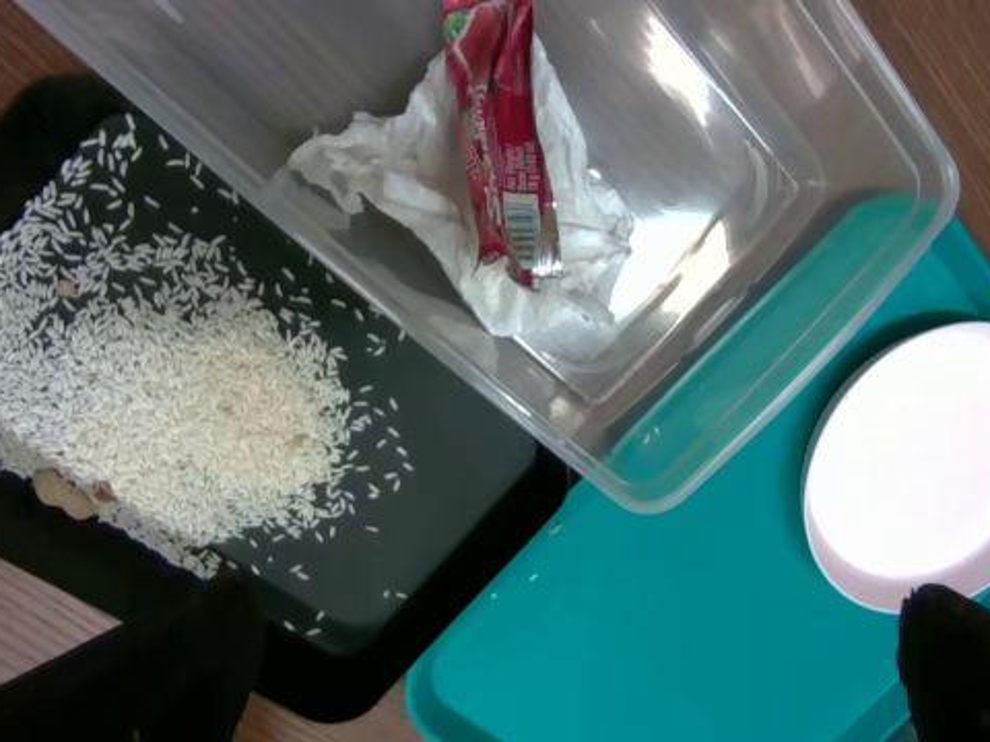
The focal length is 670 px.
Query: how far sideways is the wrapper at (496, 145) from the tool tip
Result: Left: 1.4 in.
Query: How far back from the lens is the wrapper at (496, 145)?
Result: 10.5 in.
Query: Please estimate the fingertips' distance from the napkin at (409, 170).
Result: 8.5 in.
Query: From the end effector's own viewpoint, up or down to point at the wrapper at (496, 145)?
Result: Up.
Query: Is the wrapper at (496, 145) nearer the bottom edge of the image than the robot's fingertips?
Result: No.
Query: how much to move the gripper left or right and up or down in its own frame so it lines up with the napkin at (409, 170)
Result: Left: 2.7 in; up: 1.1 in.
